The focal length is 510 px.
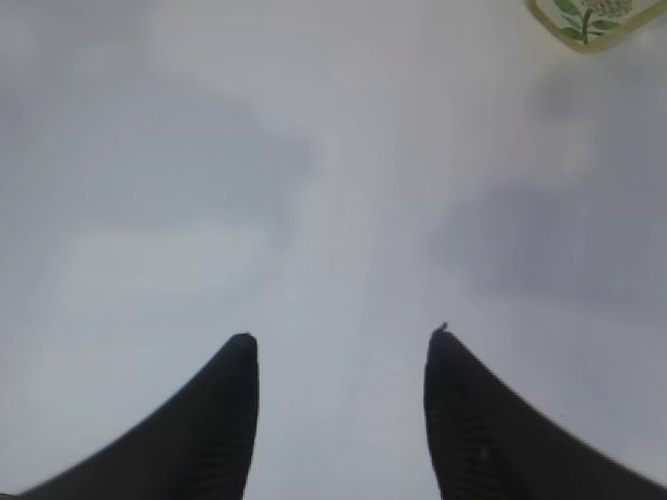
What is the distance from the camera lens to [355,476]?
0.282 m

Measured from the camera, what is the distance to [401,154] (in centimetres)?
27.8

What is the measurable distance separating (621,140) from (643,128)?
0.014 m

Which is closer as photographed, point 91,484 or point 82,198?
point 91,484

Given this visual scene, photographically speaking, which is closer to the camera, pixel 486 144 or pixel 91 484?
pixel 91 484

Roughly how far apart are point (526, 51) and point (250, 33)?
14.9cm

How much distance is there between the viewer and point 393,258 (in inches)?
11.00

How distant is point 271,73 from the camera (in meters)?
0.271

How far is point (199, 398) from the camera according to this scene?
8.8 centimetres

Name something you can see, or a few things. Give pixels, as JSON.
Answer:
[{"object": "bottle label", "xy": [594, 20]}]

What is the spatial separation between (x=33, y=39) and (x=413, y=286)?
0.234 meters

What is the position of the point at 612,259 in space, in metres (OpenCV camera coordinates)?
(0.156, 0.015, 0.290)

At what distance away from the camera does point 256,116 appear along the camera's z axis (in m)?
0.271

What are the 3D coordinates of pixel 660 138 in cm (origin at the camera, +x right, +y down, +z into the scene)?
(18.3, -5.3, 29.0)

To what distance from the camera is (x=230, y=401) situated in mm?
92

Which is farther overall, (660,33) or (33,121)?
(660,33)

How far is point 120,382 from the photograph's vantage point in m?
0.270

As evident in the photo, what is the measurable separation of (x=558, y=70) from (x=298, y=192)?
15.7cm
